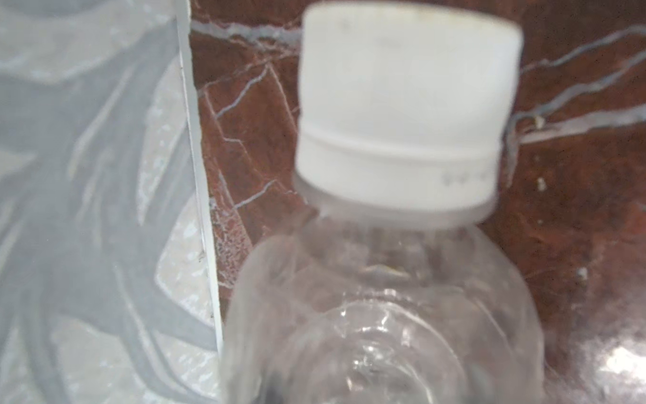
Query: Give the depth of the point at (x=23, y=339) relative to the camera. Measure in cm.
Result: 18.2 cm
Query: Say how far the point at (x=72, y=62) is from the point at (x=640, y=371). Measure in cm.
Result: 23.5 cm
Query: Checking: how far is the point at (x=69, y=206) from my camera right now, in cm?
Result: 18.0 cm
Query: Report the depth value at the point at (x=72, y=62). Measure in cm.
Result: 16.5 cm
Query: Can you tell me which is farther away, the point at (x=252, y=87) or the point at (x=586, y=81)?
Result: the point at (x=252, y=87)
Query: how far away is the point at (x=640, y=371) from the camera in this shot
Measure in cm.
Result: 6.7 cm
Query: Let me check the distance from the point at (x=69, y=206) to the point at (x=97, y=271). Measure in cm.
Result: 3.9 cm
